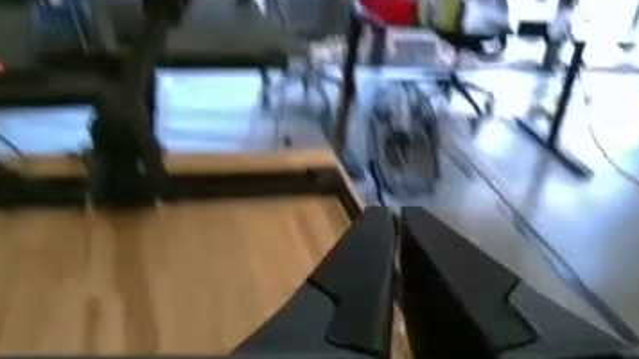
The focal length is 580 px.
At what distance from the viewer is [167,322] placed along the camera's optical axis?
76.3 cm

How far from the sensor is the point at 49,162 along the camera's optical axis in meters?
1.061

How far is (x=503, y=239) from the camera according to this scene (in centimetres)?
266.5

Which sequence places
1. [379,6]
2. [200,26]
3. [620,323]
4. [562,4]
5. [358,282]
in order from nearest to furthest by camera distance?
[358,282] → [200,26] → [620,323] → [379,6] → [562,4]

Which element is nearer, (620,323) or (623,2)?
(620,323)

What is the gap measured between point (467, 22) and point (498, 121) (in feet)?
4.195

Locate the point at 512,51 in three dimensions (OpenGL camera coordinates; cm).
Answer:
(150.6, 99.9, -440.3)

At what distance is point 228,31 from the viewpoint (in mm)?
1443

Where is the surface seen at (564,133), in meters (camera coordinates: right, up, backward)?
(1.646, 0.307, -3.816)

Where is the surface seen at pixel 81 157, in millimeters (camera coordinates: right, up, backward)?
(-435, 43, -1088)

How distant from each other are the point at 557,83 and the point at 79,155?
418.2 centimetres

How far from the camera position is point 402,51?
397.5 centimetres

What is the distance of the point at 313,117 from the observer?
11.843 feet

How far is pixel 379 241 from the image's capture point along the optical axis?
3.49 inches

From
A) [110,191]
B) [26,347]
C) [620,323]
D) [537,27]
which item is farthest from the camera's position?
[537,27]

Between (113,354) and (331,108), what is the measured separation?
3.019m

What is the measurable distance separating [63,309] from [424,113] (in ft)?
7.605

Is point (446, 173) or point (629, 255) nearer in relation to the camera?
point (629, 255)

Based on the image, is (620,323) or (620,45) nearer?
(620,323)

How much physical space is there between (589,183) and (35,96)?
295.1cm

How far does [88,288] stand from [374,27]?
2229 mm

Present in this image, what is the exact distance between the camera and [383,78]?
389.9 cm

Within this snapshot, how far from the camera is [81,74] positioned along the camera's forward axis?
49.66 inches
